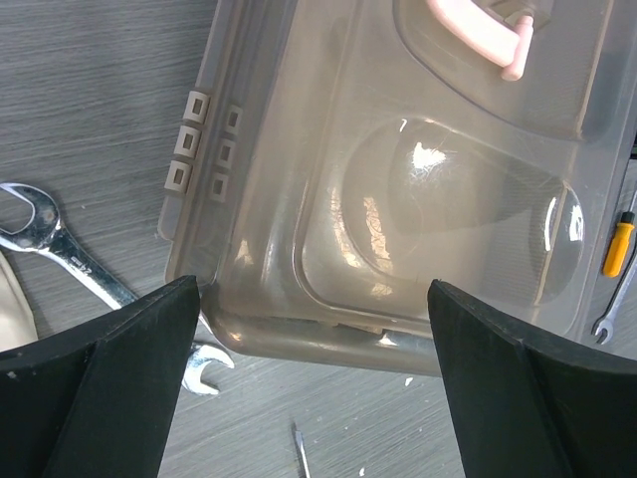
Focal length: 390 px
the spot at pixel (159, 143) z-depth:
0.310 meters
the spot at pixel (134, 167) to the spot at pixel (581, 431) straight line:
0.319 meters
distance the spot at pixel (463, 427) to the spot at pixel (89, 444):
0.096 meters
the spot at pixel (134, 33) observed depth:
0.297 meters
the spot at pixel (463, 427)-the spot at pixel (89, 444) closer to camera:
the spot at pixel (89, 444)
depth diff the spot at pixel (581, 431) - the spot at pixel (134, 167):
-0.241 meters
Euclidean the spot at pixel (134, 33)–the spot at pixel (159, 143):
0.084 meters
